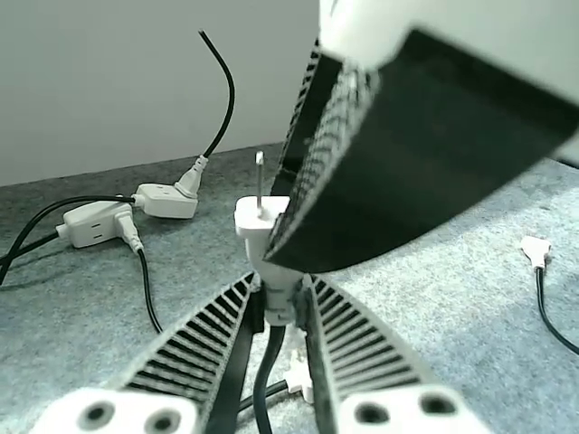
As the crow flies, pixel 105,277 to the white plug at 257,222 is 0.246 m.
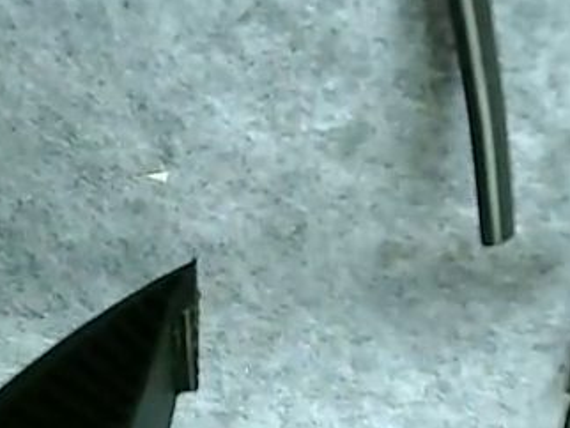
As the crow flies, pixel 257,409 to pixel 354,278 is 0.052 m.
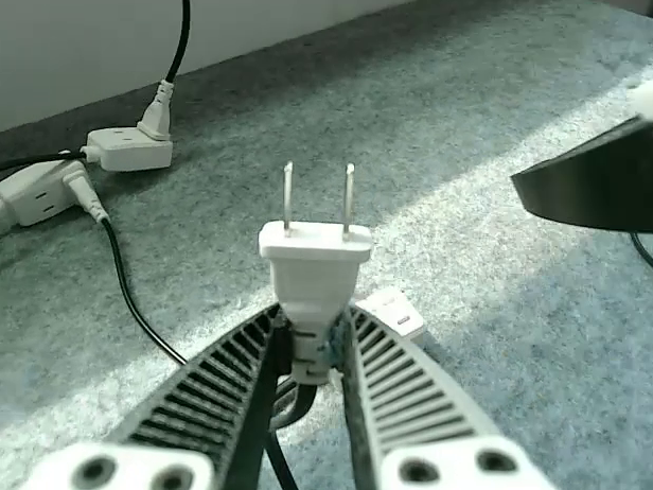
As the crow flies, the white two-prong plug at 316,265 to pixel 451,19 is 0.517 m.
